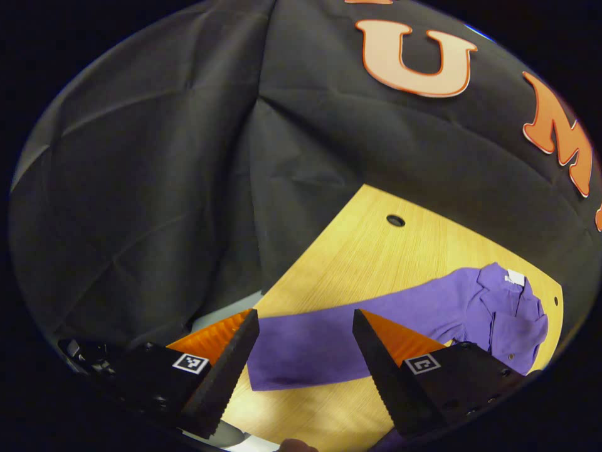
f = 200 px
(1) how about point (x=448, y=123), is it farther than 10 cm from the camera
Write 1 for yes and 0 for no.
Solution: 1
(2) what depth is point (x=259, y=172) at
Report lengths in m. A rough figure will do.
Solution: 0.34
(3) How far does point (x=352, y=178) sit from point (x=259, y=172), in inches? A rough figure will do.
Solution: 6
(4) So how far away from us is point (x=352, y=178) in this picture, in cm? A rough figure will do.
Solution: 30
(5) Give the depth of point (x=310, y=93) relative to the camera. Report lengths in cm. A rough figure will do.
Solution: 22
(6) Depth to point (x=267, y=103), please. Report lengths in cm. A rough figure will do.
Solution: 26
